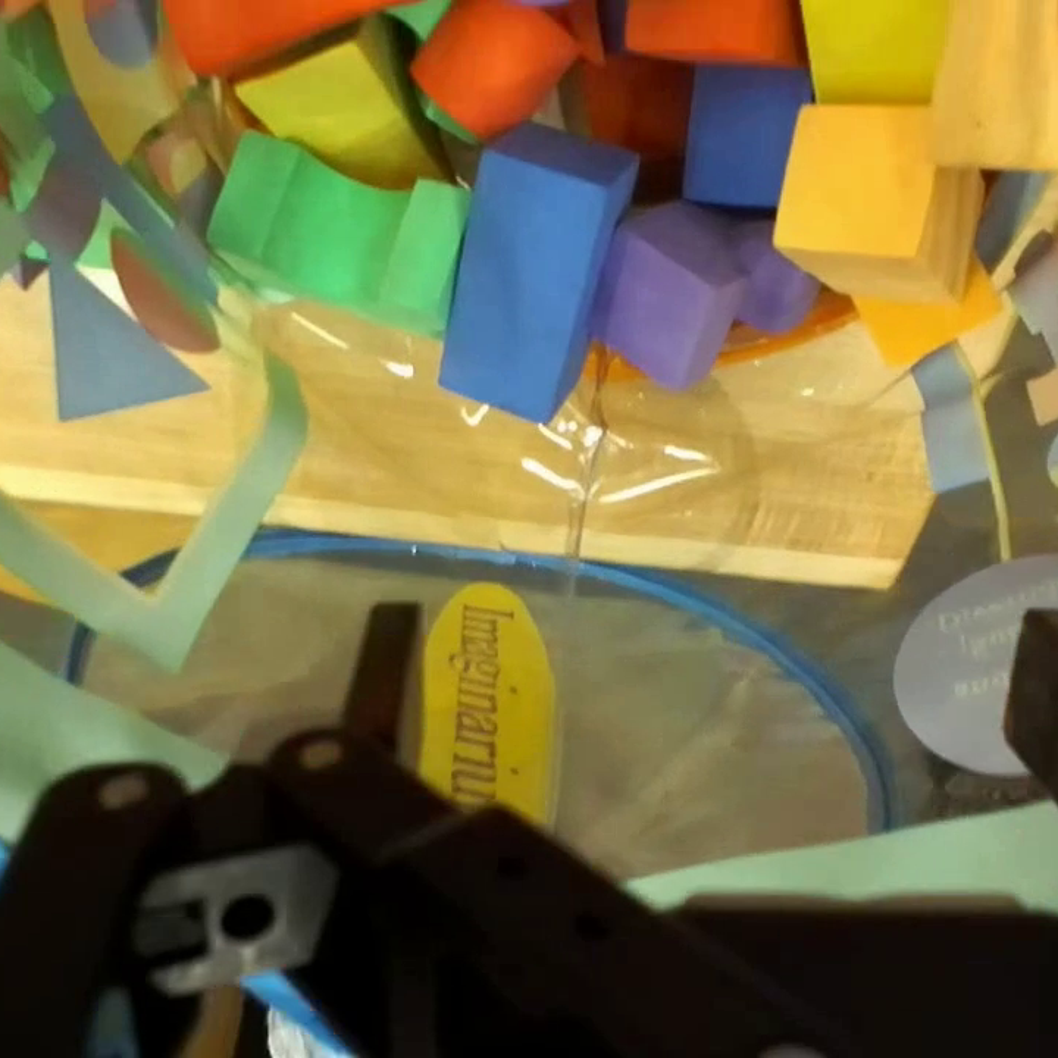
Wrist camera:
How far apart are the blue block at (557, 178) and the yellow block at (328, 100) in real space, point to point? Round it.
About 7 centimeters.
Edge to edge, how wide is the blue block at (557, 178)? Round it.
About 4 centimeters.
What's your best estimate of how long the blue block at (557, 178) is? Round it.
About 8 centimeters.
depth from camera for the yellow block at (328, 100)
Round it.
About 30 centimeters.
